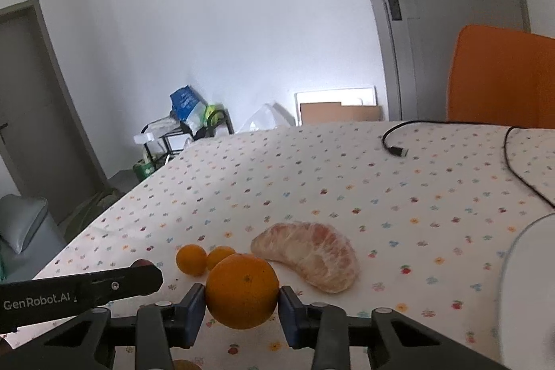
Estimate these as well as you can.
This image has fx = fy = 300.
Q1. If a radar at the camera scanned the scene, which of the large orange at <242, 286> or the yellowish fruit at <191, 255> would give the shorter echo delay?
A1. The large orange.

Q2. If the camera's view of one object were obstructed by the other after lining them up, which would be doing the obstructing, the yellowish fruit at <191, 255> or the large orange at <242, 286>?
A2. The large orange.

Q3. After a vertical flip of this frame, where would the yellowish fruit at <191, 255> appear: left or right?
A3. Left.

